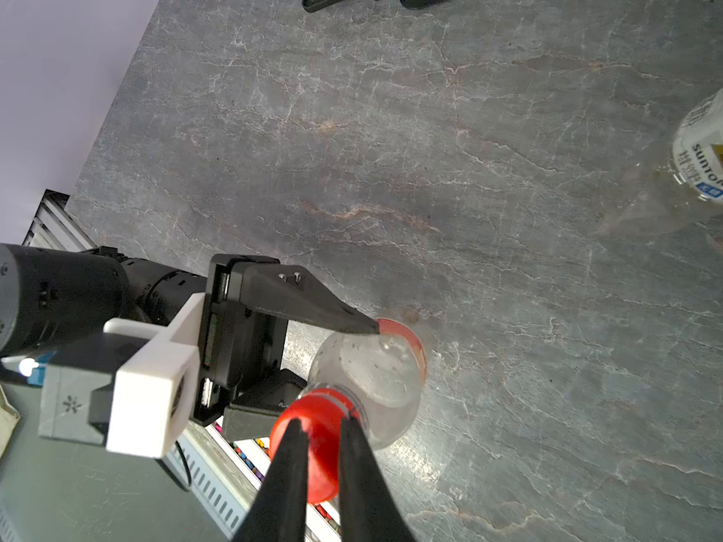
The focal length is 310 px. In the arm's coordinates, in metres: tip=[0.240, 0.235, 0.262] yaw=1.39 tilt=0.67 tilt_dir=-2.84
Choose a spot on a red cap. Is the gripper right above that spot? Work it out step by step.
Red cap: at (321, 452)
Spot straight below the gripper: (322, 437)
Error right in the picture ≈ 0.000 m
Error up in the picture ≈ -0.004 m
Picture right, in the arm's axes = (cos(yaw), sin(yaw)) = (cos(1.39), sin(1.39)) = (0.180, 0.984)
Picture up, in the arm's axes = (-sin(yaw), cos(yaw)) = (-0.984, 0.180)
Move = error right * picture right + error up * picture up = 0.000 * (0.180, 0.984) + (-0.004) * (-0.984, 0.180) = (0.004, -0.001) m
New position = tip + move = (0.240, 0.235) + (0.004, -0.001) = (0.244, 0.234) m
Distance to move = sqrt(0.004^2 + (-0.001)^2) = 0.004 m
Lined up (within 0.02 m)? 0.004 < 0.02, so yes
